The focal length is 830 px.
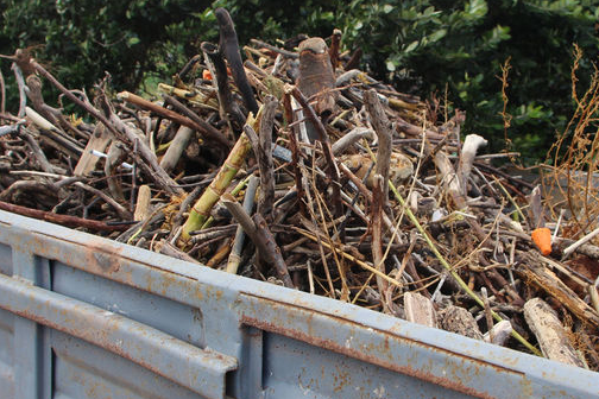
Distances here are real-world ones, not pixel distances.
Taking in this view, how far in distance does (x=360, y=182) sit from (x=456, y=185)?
0.60 meters

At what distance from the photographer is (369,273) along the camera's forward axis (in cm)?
263

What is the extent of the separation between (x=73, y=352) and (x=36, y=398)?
209 mm

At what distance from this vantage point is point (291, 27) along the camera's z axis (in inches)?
251

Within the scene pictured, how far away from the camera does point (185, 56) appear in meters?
6.48

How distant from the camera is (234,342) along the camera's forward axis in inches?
70.8

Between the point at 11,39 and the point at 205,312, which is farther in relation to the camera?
the point at 11,39

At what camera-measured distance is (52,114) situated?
3.87 meters

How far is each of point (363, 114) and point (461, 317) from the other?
4.51ft

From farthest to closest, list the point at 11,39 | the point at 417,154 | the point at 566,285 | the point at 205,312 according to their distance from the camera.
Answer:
1. the point at 11,39
2. the point at 417,154
3. the point at 566,285
4. the point at 205,312

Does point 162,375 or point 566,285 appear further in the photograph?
point 566,285

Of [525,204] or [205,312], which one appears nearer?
[205,312]

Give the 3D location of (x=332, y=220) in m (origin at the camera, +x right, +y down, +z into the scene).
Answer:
(0.11, 0.07, 2.69)

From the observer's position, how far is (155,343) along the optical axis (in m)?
1.93

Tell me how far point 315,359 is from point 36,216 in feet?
5.40

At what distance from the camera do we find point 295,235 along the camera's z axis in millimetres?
2751

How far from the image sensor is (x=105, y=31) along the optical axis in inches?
260

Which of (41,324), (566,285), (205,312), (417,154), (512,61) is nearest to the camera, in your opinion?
(205,312)

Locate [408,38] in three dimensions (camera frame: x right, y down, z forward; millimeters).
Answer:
(726, -1074, 5480)

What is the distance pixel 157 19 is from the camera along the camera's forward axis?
6.61 metres

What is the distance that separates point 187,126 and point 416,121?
141 cm

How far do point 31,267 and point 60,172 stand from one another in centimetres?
124

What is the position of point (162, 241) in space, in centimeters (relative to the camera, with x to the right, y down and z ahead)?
(-43, 13, 269)
